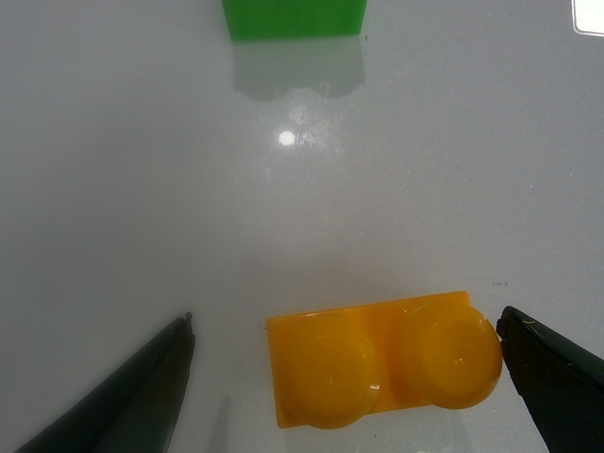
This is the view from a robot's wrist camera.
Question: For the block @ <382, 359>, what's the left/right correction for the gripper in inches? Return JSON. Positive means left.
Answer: {"left_in": -0.5}

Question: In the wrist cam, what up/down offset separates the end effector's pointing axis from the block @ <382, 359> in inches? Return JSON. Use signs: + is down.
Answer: {"down_in": 0.4}

